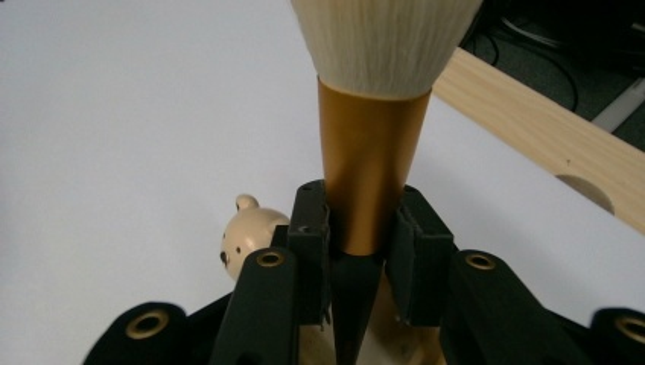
> Work out how far the point at <458, 207> is from the camera's viewpoint. Tell me briefly.
0.224 meters.
> How far back from the lens is the brush at <370, 160>? Tell me briefly.
Around 0.073 meters.
> Does the point at <546, 224> or the point at <209, 327> sit farther from the camera? Tell me briefly.
That would be the point at <546, 224>.
> Identify whichever of the point at <531, 219> and the point at <241, 126> lies farther from the camera. Tell me briefly.
Looks like the point at <241, 126>.
